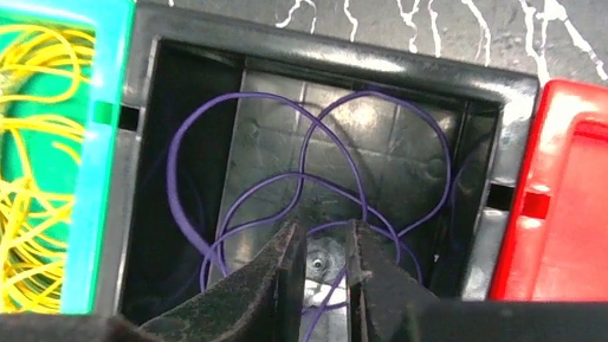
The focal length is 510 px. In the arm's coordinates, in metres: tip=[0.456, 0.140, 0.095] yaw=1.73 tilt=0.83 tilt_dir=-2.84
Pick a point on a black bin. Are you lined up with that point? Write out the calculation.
Black bin: pixel (321, 60)
Where the gripper would land if lowered straight down: (355, 202)
Error right in the image ≈ 0.000 m
Error up in the image ≈ 0.050 m
Image right, in the arm's axes = (cos(yaw), sin(yaw)) = (cos(1.73), sin(1.73)) = (-0.159, 0.987)
Image up, in the arm's axes = (-sin(yaw), cos(yaw)) = (-0.987, -0.159)
Move = error right * image right + error up * image up = 0.000 * (-0.159, 0.987) + 0.050 * (-0.987, -0.159) = (-0.049, -0.008) m
New position = tip + move = (0.456, 0.140) + (-0.049, -0.008) = (0.407, 0.132) m
Distance to move = sqrt((-0.049)^2 + (-0.008)^2) = 0.050 m
Lined up (within 0.02 m)? 0.050 >= 0.02, so no
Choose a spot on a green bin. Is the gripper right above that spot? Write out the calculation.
Green bin: pixel (101, 120)
Where the gripper would land if lowered straight down: (355, 202)
Error right in the image ≈ -0.068 m
Error up in the image ≈ 0.033 m
Image right, in the arm's axes = (cos(yaw), sin(yaw)) = (cos(1.73), sin(1.73)) = (-0.159, 0.987)
Image up, in the arm's axes = (-sin(yaw), cos(yaw)) = (-0.987, -0.159)
Move = error right * image right + error up * image up = -0.068 * (-0.159, 0.987) + 0.033 * (-0.987, -0.159) = (-0.022, -0.072) m
New position = tip + move = (0.456, 0.140) + (-0.022, -0.072) = (0.434, 0.068) m
Distance to move = sqrt((-0.022)^2 + (-0.072)^2) = 0.075 m
Lined up (within 0.02 m)? 0.075 >= 0.02, so no
